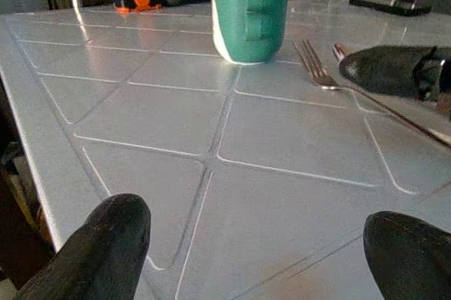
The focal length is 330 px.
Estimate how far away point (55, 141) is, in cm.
22.8
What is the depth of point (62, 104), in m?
0.28
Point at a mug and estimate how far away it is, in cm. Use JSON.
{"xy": [249, 29], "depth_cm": 32.0}
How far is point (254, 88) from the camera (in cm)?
30.1
